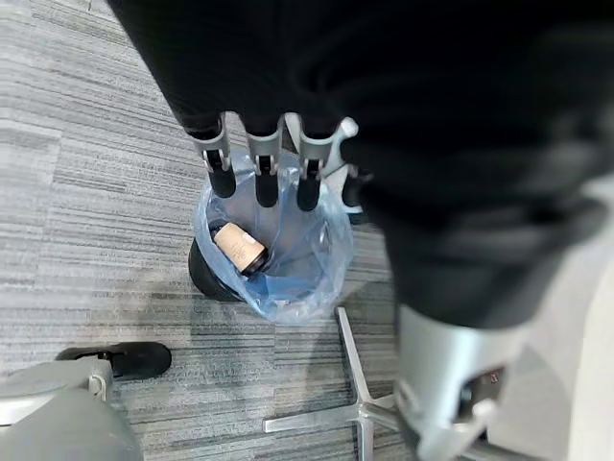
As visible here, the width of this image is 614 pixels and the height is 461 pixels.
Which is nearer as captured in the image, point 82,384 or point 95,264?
point 82,384

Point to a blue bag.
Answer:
(287,264)

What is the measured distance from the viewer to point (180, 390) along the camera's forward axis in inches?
21.92

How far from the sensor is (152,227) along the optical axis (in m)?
0.578

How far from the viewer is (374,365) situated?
2.498 ft

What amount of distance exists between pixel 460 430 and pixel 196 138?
15.4 centimetres

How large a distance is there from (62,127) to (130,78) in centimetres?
16.3

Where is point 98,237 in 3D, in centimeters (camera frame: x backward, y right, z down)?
(-53.8, -38.4, -1.8)

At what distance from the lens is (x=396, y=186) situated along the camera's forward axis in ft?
0.204

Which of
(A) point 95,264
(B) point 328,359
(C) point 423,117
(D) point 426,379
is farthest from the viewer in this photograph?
(B) point 328,359

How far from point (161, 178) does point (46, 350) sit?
1.144 feet

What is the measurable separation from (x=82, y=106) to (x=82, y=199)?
0.597 ft

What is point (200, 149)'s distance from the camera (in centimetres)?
15.3

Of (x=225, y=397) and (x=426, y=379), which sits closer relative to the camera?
(x=426, y=379)

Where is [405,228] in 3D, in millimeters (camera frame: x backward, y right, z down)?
(-63, 19, -4)

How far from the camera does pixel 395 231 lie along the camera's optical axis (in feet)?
0.217

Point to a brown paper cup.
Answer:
(238, 247)

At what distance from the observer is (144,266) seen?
22.12 inches

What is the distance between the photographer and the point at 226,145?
155 mm
